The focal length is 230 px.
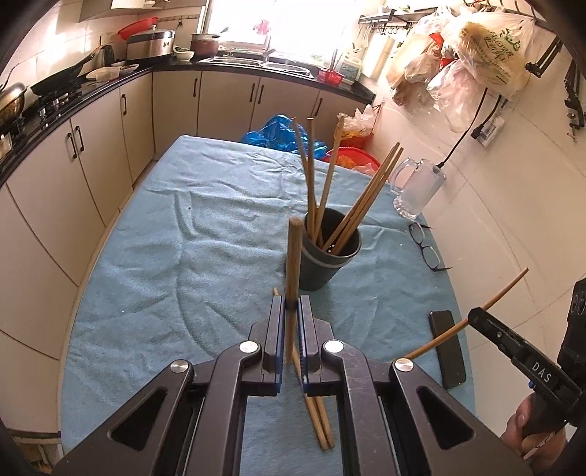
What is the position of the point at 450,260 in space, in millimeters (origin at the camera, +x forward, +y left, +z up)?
(575, -494, -52)

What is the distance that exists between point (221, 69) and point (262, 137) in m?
0.704

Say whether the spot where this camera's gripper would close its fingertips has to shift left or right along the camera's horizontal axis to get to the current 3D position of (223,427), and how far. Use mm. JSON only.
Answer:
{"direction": "left", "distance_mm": 17}

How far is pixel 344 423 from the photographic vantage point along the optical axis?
0.154ft

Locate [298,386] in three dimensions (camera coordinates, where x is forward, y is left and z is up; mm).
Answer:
(240, -9, -176)

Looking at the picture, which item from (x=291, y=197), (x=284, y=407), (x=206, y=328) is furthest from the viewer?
(x=291, y=197)

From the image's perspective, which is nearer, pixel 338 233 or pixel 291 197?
pixel 338 233

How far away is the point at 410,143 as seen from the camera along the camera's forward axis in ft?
2.641

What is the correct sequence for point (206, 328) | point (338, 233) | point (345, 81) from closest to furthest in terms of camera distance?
point (206, 328), point (338, 233), point (345, 81)

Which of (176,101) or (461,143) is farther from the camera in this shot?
(176,101)

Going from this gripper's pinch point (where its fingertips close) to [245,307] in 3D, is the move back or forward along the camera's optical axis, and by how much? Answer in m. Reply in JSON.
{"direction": "forward", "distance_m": 0.158}

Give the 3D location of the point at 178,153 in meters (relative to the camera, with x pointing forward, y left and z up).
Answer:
(0.443, 0.262, 0.209)

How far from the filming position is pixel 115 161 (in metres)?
0.911

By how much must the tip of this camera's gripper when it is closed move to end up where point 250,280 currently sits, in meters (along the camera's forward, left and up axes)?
(0.184, 0.058, -0.017)

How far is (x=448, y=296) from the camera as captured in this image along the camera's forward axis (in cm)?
40.7

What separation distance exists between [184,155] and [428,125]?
0.870 meters

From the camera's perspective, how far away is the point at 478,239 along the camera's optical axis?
18.61 inches

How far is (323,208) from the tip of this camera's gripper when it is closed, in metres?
0.171

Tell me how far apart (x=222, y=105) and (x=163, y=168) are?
1.061 metres

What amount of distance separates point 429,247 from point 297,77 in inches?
46.41

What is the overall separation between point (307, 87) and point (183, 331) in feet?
4.505

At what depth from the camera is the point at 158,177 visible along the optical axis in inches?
15.08

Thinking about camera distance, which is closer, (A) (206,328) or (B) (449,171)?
(A) (206,328)

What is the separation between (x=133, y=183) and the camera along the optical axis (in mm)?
1236

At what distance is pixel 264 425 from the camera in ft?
0.650

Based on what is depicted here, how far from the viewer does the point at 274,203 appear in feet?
1.387

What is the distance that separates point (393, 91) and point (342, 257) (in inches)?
39.58
